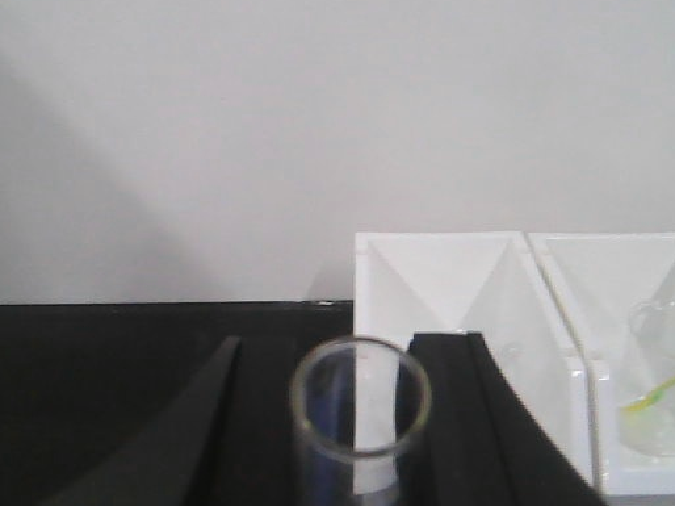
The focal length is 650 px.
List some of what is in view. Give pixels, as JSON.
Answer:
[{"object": "clear test tube", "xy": [359, 418]}]

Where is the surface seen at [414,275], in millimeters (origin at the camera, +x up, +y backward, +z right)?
(-21, -604, 72)

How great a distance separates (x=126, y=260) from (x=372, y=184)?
0.266 meters

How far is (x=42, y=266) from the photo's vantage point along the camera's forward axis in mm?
681

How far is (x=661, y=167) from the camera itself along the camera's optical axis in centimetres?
61.2

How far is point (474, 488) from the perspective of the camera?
0.080 metres

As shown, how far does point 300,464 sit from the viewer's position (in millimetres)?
87

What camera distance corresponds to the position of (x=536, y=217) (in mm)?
641

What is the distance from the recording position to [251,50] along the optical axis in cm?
56.5

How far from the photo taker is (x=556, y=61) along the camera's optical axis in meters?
0.564

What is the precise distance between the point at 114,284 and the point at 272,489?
65.1cm

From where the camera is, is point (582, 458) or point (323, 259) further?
point (323, 259)

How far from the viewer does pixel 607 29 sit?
1.800 feet

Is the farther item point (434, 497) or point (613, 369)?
point (613, 369)

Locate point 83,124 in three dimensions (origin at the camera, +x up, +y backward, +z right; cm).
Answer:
(12.0, -60.4, -23.6)

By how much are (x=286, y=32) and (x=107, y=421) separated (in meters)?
0.366

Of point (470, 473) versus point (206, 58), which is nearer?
point (470, 473)

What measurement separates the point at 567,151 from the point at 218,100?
0.330 metres
